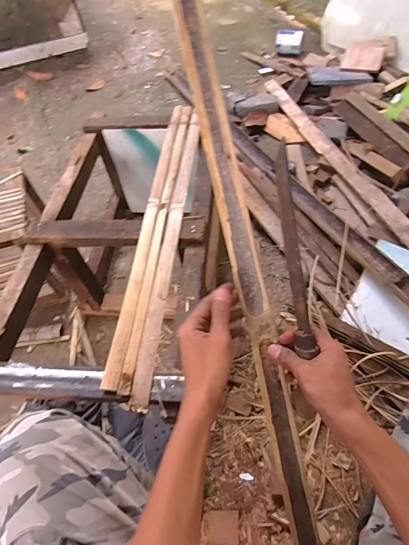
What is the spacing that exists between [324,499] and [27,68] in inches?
97.26

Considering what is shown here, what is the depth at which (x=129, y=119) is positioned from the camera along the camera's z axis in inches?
40.86

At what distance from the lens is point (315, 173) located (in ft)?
4.272

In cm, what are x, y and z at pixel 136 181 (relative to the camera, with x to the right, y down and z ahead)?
(-22.5, -30.6, 117.9)

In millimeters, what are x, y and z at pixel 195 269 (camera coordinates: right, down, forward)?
(-18, -6, 716)

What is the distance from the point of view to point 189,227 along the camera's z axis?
76.5 cm

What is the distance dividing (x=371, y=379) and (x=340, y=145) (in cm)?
86.3

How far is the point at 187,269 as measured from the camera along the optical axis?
2.418 ft

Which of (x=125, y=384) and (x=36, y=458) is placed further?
(x=125, y=384)

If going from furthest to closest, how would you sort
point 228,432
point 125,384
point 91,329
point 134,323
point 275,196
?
point 275,196 → point 91,329 → point 228,432 → point 134,323 → point 125,384

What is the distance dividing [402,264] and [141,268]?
2.329ft

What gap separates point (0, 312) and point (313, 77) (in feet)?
5.021

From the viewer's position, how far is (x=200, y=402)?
1.247 ft

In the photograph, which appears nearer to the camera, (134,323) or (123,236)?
(134,323)

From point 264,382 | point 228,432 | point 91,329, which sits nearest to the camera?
point 264,382

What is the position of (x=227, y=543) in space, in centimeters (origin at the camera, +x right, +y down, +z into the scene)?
(4.9, 57.6, 74.8)

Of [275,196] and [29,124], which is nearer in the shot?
[275,196]

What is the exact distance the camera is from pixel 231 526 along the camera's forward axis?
762mm

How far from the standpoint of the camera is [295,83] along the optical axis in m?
1.594

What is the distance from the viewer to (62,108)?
69.76 inches

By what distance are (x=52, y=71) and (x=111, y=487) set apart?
228.8cm

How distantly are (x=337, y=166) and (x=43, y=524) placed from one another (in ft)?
4.139

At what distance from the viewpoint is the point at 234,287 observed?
18.03 inches
